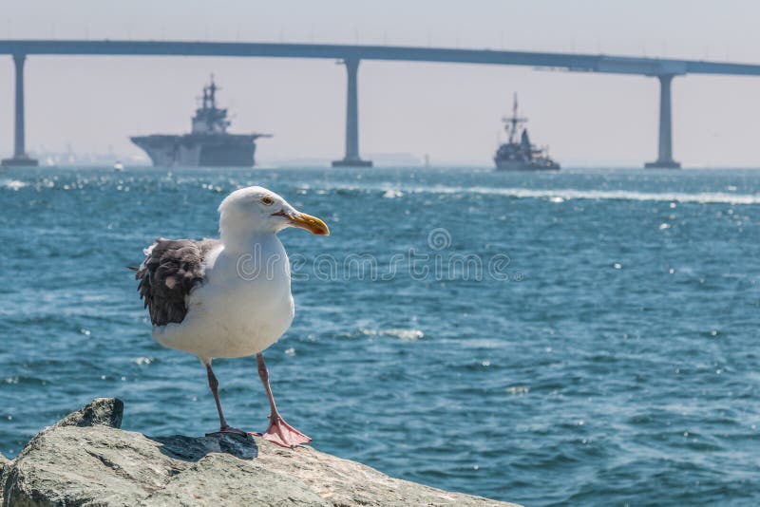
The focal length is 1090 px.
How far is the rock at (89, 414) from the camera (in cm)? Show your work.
Opposite edges: (55, 424), (120, 426)
True span ≈ 28.9 cm
Span in the image = √((120 − 55)² + (426 − 424)²) = 65 px
Distance from the camera = focal length × true span ÷ span in the image = 1090 × 28.9 ÷ 65 = 484.6 cm
